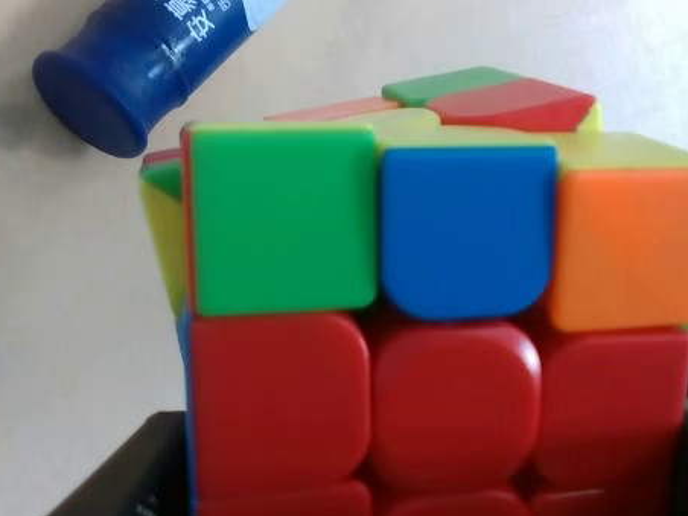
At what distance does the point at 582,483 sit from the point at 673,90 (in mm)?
601

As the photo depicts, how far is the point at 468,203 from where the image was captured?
0.08 metres

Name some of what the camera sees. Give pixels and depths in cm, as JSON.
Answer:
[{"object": "cube", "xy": [443, 349], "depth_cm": 8.6}]

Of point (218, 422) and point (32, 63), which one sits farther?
point (32, 63)

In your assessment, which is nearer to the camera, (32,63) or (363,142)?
(363,142)

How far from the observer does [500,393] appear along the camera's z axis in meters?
0.09

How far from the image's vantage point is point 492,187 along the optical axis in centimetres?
8.2

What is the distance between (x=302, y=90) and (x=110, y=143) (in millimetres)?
114

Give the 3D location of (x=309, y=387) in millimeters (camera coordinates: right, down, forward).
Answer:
(-3, 12, 85)

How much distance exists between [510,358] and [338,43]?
38.7 centimetres

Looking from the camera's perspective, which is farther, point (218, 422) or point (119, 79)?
point (119, 79)

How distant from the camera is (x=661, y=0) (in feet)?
2.08

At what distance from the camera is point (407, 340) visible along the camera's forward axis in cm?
8.5

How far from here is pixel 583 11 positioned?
0.58 m

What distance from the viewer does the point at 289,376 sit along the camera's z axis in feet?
0.28

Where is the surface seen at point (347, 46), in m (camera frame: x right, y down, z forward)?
(0.002, -0.105, 0.460)

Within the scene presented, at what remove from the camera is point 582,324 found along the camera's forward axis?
88 millimetres

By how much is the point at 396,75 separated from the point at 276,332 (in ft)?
1.34
